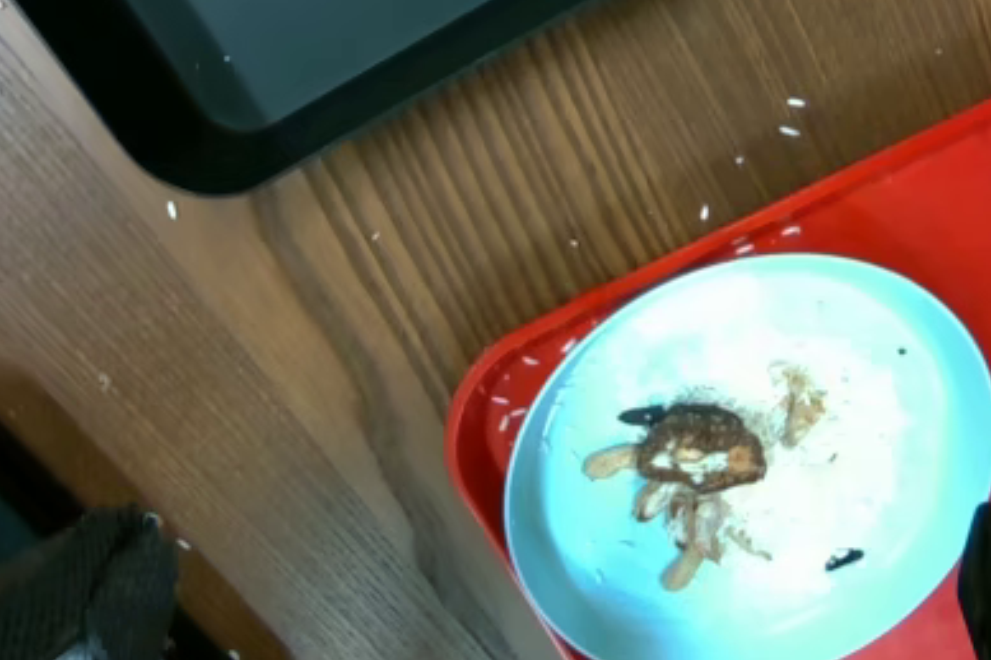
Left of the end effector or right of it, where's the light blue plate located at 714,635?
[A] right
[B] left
A
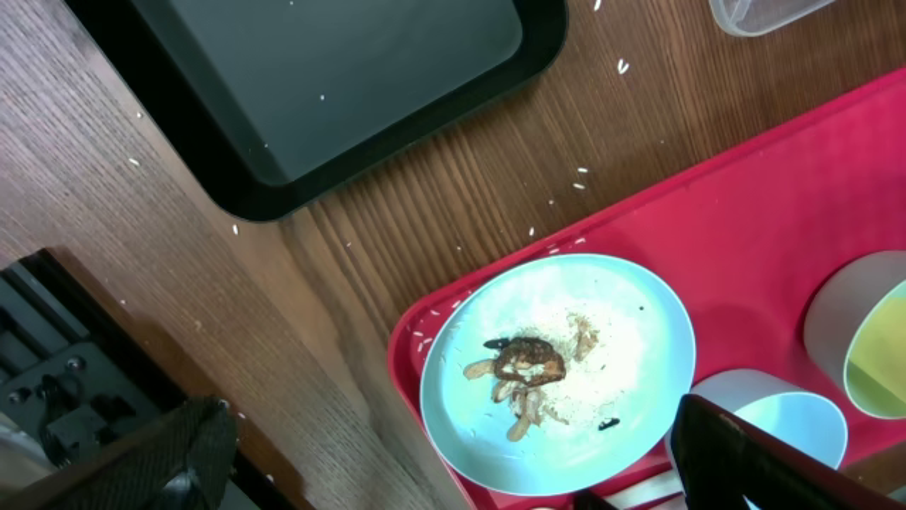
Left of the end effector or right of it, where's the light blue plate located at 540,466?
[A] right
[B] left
A
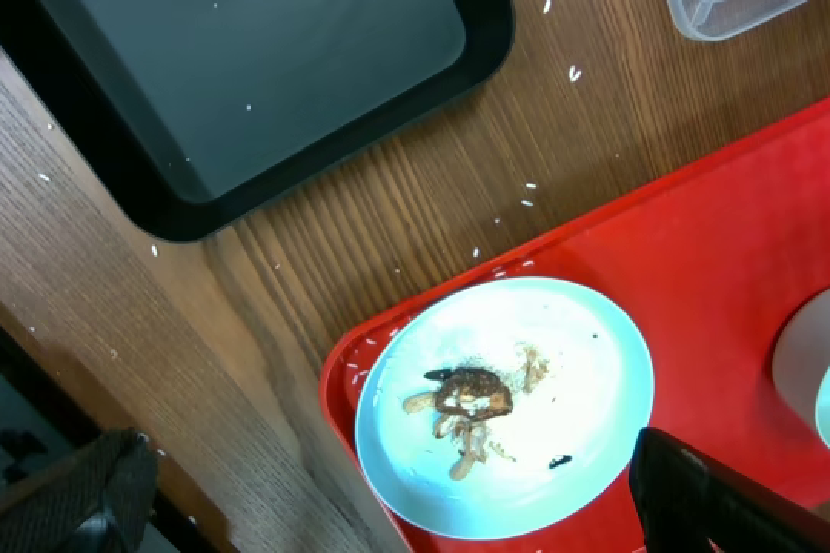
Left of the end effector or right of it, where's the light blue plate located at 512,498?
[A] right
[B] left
A
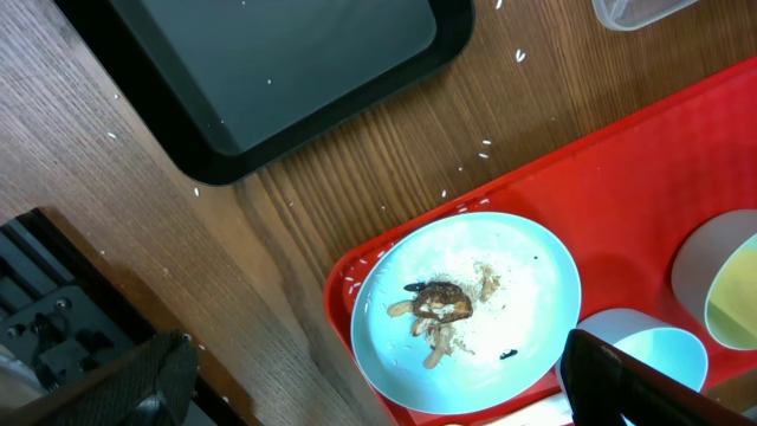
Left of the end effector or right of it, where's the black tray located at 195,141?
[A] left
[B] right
A
